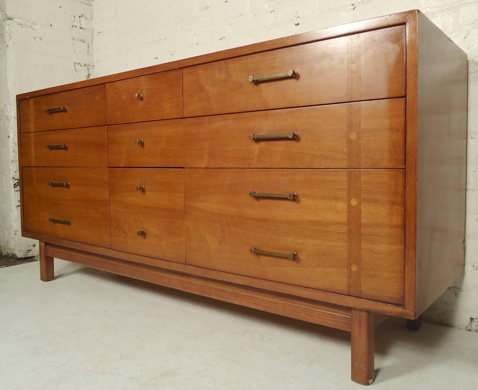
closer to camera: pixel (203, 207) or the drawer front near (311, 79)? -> drawer front near (311, 79)
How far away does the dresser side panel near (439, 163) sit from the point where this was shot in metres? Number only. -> 1.35
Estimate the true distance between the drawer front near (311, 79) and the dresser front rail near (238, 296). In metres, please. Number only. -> 0.59
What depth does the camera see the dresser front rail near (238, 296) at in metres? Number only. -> 1.50
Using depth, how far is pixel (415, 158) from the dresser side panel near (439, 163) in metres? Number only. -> 0.19
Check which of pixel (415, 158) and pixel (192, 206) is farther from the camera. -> pixel (192, 206)
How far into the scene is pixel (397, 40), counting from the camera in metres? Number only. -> 1.20
